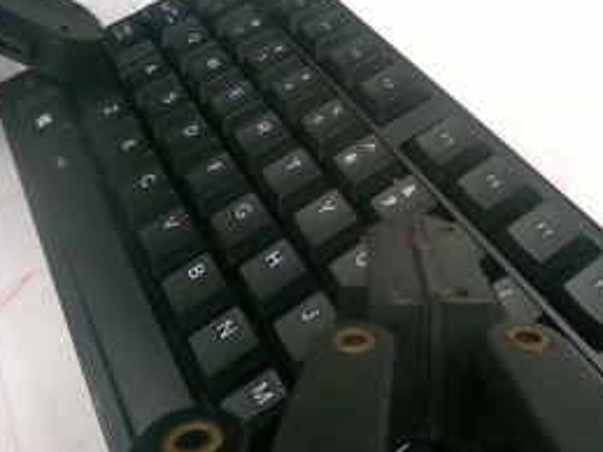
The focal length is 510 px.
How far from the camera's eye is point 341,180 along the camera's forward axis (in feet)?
0.470

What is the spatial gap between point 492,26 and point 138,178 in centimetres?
14.0

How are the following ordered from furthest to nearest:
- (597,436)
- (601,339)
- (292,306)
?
(292,306)
(601,339)
(597,436)

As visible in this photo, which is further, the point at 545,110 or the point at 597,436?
the point at 545,110

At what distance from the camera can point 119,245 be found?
149mm

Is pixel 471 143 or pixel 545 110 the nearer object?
pixel 471 143

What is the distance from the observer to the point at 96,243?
0.499 feet

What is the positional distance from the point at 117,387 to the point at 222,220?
4.9cm

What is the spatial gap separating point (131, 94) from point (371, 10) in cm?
9.9

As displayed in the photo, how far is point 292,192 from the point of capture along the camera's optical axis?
0.466ft

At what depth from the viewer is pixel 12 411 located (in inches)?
5.91

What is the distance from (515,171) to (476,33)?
8.5 centimetres

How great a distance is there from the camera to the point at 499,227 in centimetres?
12.3

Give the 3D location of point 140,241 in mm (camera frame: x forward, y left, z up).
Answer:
(147, 44, -4)

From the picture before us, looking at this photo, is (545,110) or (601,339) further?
(545,110)

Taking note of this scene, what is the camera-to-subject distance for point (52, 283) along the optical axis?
17.1 cm

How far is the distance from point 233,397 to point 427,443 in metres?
0.048

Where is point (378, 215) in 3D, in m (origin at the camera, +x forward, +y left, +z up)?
(0.132, -0.021, 0.003)

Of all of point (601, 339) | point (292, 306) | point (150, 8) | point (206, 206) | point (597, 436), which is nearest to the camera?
point (597, 436)

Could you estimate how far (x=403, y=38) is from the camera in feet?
0.637

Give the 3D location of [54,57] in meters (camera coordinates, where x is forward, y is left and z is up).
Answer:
(0.182, 0.082, 0.057)

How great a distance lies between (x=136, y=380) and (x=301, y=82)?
99 millimetres

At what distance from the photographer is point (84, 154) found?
0.567 ft
